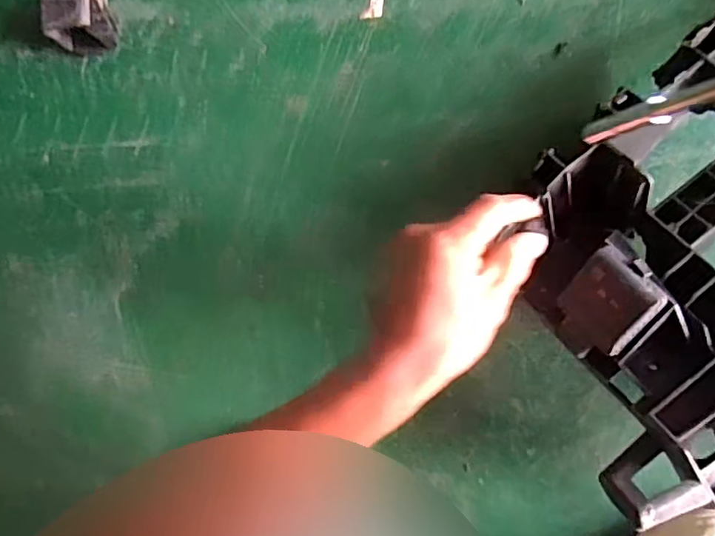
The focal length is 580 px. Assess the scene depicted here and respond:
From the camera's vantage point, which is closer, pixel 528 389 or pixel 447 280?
pixel 447 280

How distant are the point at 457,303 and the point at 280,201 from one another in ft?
0.761

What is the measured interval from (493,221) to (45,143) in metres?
0.396

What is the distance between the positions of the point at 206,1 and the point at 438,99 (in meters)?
0.209

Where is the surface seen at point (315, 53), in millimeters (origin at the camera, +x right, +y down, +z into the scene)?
(-34, -180, 483)

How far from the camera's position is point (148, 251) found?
51.6 cm

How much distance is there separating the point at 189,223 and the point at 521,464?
0.357m

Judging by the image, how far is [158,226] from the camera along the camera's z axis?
0.512 metres

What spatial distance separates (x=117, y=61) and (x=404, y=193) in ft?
0.873

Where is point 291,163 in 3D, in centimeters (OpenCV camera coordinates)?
(-5.5, -8.9, 49.8)

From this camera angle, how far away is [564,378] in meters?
0.498

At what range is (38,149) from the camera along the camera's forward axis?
1.693 ft

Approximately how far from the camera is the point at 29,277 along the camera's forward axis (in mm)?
531

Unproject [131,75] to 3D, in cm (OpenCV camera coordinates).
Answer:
(-18.9, -16.3, 49.9)

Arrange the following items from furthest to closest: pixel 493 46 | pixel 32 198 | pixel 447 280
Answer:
pixel 32 198
pixel 493 46
pixel 447 280

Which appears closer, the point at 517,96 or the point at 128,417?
the point at 517,96

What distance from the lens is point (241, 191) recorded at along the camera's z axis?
0.503 m

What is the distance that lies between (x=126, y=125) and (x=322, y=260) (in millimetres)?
203

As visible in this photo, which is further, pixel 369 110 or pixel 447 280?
pixel 369 110

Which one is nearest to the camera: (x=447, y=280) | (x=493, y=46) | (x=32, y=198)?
(x=447, y=280)

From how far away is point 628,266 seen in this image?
36.5 centimetres

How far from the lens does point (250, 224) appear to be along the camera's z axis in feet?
1.658

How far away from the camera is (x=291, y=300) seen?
51.1cm
